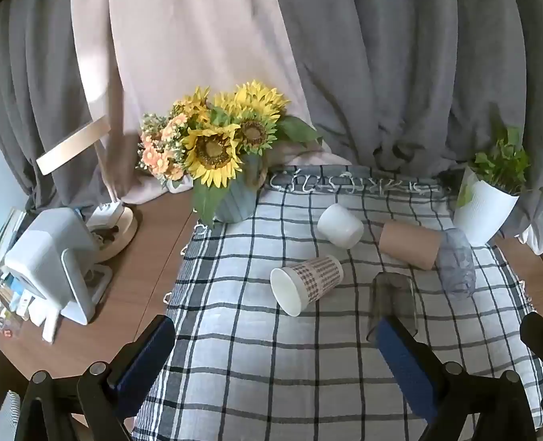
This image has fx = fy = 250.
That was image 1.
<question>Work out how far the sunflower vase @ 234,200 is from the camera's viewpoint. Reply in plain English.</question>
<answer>I'd say 469 mm.</answer>
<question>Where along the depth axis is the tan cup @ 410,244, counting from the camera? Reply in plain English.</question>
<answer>I'd estimate 364 mm.</answer>
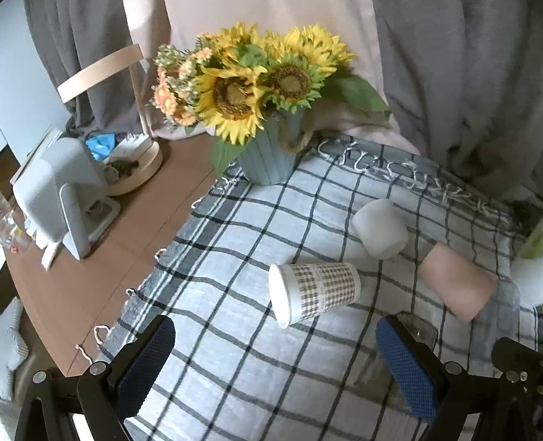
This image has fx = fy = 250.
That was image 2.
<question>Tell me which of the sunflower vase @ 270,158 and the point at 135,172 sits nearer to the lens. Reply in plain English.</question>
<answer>The sunflower vase @ 270,158 is nearer the lens.</answer>
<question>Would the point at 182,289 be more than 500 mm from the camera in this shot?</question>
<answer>No.</answer>
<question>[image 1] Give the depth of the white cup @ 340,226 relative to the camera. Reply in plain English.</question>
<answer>Close to 408 mm.</answer>
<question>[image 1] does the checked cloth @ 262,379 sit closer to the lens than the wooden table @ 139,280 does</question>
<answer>Yes.</answer>
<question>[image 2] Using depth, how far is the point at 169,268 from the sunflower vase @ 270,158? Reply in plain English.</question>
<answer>About 229 mm.</answer>
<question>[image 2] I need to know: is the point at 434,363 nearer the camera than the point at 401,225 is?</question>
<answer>Yes.</answer>
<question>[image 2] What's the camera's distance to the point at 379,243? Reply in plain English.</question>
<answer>295 mm from the camera.</answer>
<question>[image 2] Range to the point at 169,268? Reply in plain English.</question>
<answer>Close to 331 mm.</answer>
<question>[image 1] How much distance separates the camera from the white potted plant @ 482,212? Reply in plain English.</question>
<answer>Approximately 358 mm.</answer>
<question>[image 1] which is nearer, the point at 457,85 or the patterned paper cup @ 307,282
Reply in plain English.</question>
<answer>The patterned paper cup @ 307,282 is nearer the lens.</answer>
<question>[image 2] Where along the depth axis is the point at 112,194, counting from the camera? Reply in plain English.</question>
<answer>454 mm or so.</answer>
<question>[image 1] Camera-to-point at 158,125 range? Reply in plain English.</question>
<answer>338 mm.</answer>
